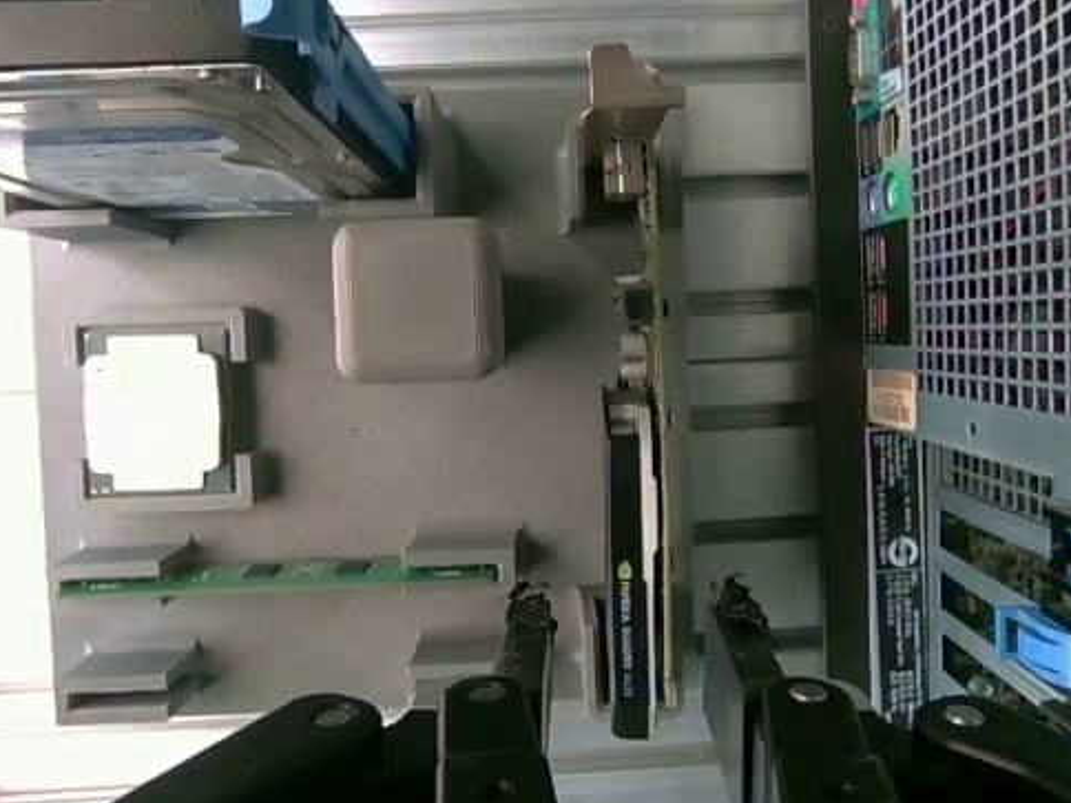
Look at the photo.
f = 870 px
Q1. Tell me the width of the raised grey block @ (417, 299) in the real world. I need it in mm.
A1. 29 millimetres

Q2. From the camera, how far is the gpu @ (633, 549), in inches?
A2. 8.7 inches

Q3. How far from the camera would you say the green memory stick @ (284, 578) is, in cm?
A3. 27.3 centimetres

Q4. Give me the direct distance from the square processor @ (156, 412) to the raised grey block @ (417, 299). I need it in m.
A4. 0.163 metres

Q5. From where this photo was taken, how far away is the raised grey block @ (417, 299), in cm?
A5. 15.4 centimetres

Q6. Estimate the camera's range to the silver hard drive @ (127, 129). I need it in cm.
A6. 17.1 centimetres

